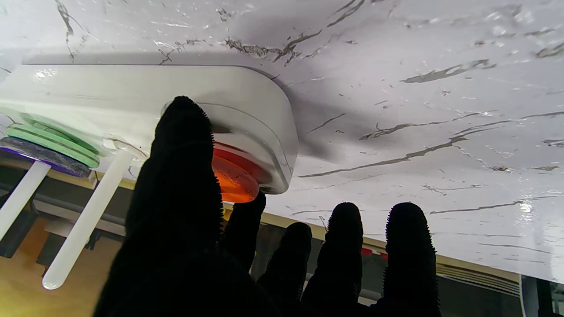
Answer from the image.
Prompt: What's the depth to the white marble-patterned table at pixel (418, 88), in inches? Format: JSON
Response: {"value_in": 3.7}

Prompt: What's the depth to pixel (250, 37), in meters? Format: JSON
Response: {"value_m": 0.096}

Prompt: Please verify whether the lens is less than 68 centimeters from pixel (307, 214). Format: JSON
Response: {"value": true}

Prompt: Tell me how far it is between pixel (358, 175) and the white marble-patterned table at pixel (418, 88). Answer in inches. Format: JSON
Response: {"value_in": 3.5}

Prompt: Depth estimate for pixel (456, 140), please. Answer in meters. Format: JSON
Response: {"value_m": 0.115}

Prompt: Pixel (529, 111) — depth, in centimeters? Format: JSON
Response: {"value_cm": 9.0}

